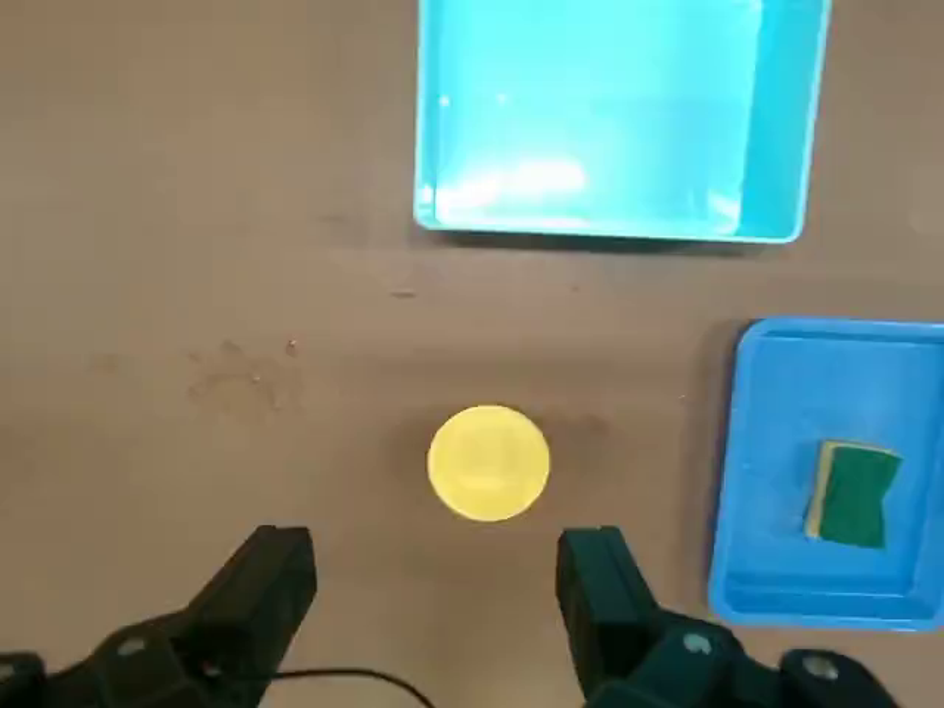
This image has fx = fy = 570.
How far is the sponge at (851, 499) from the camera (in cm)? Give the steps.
Physical span ≈ 10.4 cm
Edges: (843, 543), (862, 445)
Span in pixels = √((862 − 843)² + (543 − 445)²) = 100 px
Depth = focal length × physical span / span in pixels = 570 × 10.4 / 100 = 59.3 cm
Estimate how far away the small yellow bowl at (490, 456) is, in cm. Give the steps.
Physical span ≈ 11.9 cm
Edges: (428, 463), (549, 463)
Span in pixels = 549 − 428 = 121 px
Depth = focal length × physical span / span in pixels = 570 × 11.9 / 121 = 56.1 cm
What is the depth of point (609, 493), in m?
0.61
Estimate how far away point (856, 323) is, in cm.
55.5
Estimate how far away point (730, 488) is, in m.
0.59
